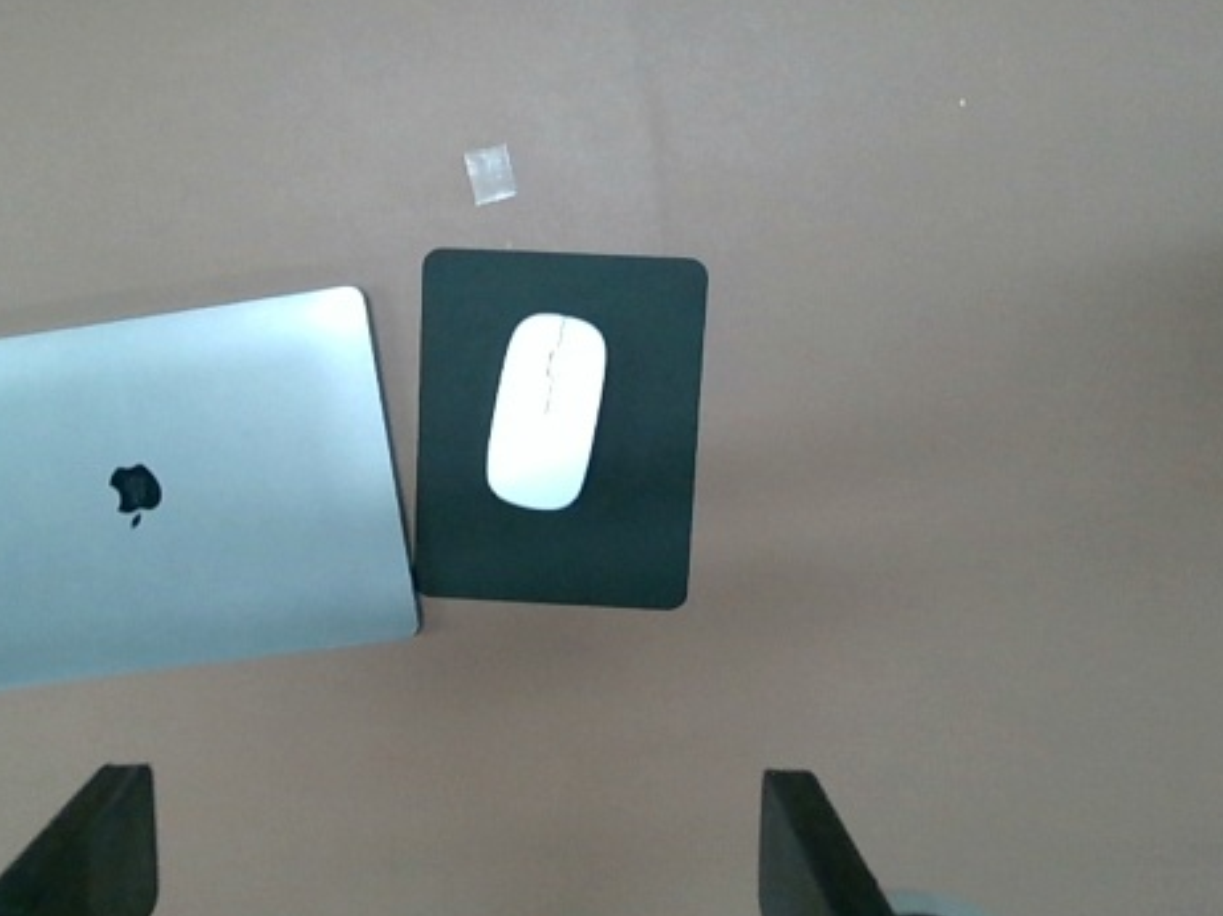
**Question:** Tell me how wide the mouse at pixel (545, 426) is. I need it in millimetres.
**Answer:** The span of the mouse at pixel (545, 426) from edge to edge is 58 millimetres.

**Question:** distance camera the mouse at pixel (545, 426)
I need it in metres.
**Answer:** The range from the camera to the mouse at pixel (545, 426) is 0.595 metres.

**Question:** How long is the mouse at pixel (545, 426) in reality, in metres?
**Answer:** In real life, the mouse at pixel (545, 426) is about 0.112 metres long.

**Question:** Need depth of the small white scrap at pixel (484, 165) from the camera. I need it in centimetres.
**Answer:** Relative to the camera, the small white scrap at pixel (484, 165) sits at a depth of 58.4 centimetres.

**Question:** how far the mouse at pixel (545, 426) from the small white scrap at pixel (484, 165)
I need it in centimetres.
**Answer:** The vector from the mouse at pixel (545, 426) to the small white scrap at pixel (484, 165) has a length of 15.2 centimetres.

